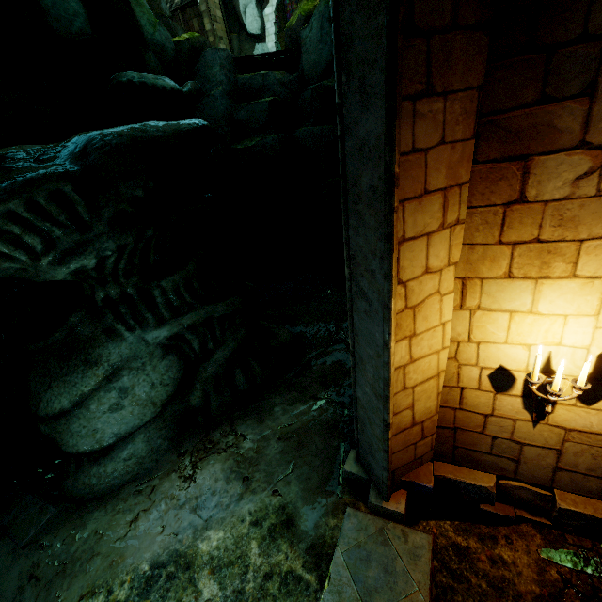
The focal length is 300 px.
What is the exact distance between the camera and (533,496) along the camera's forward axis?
3600 mm

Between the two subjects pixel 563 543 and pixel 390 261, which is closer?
pixel 390 261

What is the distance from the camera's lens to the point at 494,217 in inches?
101

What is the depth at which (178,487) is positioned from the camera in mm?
4883

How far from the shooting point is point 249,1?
2331 cm

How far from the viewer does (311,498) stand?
443 cm

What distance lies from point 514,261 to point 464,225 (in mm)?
537

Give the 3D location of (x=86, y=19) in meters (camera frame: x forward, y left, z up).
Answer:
(7.89, 5.63, 7.39)

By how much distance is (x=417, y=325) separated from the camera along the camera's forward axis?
2965 millimetres

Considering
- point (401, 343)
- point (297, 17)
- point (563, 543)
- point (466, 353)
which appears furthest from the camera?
point (297, 17)

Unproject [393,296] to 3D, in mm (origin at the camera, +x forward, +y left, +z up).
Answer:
(2623, -807, 37)

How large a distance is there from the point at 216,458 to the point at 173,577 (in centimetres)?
158

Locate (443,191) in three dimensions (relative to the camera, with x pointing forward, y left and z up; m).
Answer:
(2.46, -1.17, 0.90)

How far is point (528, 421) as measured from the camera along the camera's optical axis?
3.28 metres

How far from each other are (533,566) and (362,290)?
3701 mm

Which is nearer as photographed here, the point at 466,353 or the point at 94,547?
the point at 466,353

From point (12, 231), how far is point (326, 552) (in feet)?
18.7

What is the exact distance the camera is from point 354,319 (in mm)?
3459

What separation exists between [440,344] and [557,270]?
47.0 inches

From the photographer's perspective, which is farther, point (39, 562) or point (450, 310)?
point (39, 562)

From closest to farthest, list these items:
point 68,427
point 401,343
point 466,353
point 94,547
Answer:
point 401,343 < point 466,353 < point 94,547 < point 68,427

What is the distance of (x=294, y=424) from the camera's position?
5.62 meters

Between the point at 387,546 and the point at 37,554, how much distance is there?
5255mm
